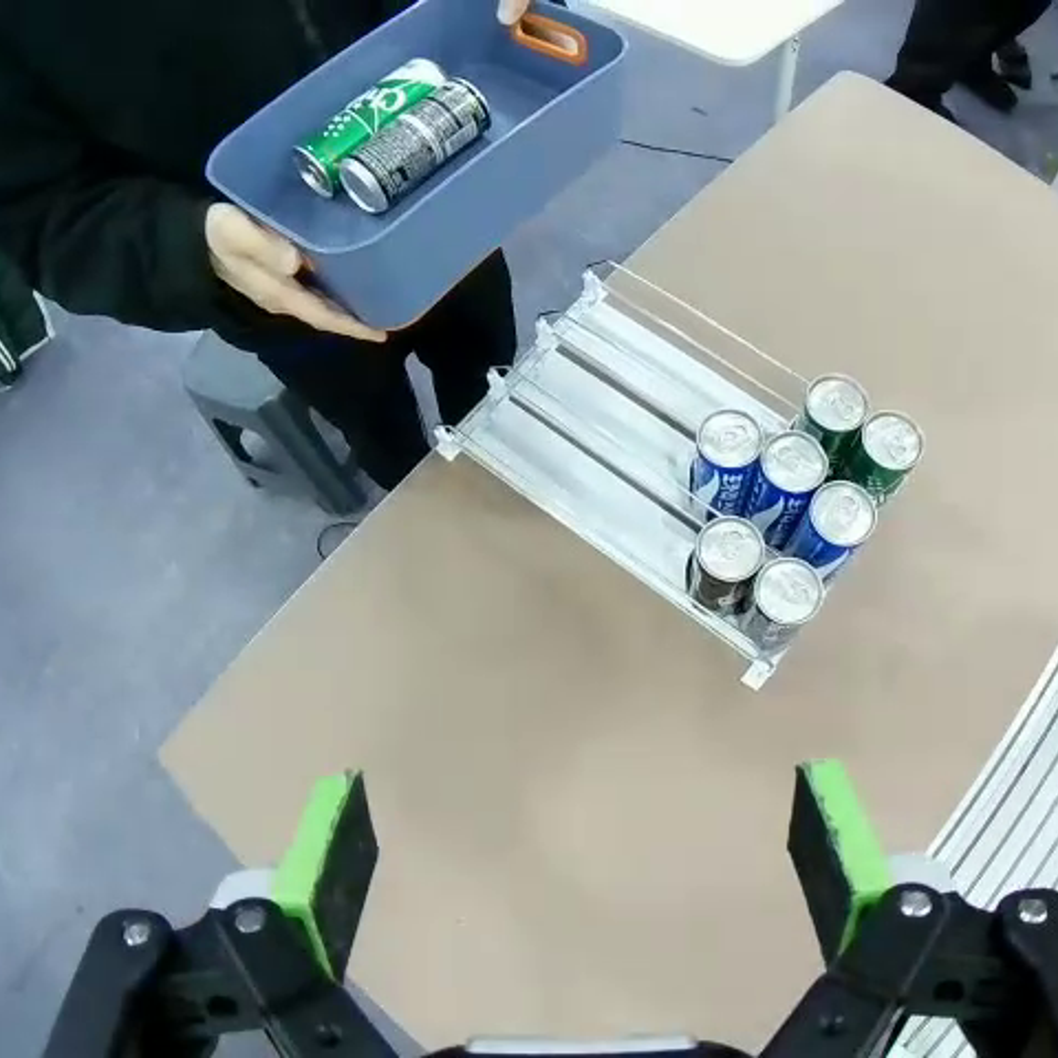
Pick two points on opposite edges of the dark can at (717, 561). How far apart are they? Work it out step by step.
Real size ≈ 4.9 cm
Opposite edges: (692, 553), (754, 574)
Size in pixels = sqrt((754 - 692)^2 + (574 - 553)^2) = 65 px
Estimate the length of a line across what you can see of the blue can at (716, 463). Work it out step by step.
Real size ≈ 4.8 cm
Opposite edges: (694, 459), (755, 470)
Size in pixels = sqrt((755 - 694)^2 + (470 - 459)^2) = 62 px
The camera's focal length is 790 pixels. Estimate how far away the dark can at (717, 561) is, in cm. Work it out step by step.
Depth = focal length * real size / size in pixels = 790 * 4.9 / 65 = 59.6 cm
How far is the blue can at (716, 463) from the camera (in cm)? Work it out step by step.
Depth = focal length * real size / size in pixels = 790 * 4.8 / 62 = 61.2 cm
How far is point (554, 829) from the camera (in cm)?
64.4
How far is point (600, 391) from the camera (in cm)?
77.0
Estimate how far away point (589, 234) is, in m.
1.960
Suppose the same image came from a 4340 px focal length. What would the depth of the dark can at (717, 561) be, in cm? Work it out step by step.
Depth = focal length * real size / size in pixels = 4340 * 4.9 / 65 = 327.2 cm
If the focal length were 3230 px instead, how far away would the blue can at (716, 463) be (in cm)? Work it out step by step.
Depth = focal length * real size / size in pixels = 3230 * 4.8 / 62 = 250.1 cm
